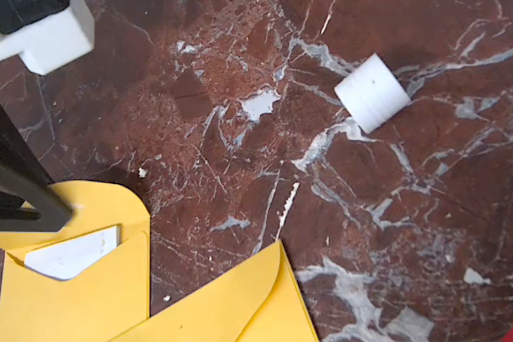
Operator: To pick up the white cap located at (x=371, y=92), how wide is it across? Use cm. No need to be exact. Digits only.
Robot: 2
